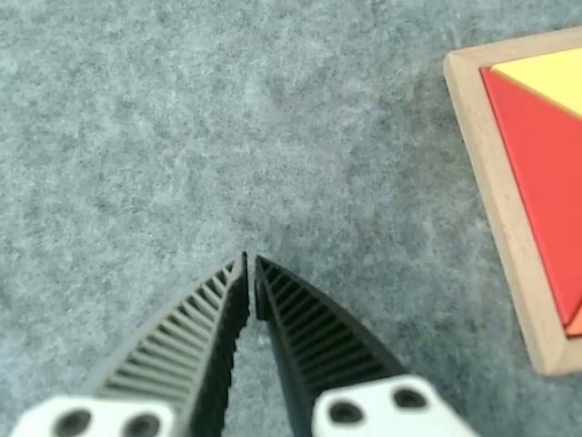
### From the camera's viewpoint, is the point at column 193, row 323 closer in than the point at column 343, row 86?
yes

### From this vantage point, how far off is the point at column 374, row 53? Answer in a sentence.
It's 155 mm away.

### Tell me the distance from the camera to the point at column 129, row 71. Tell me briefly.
Maybe 156 mm.

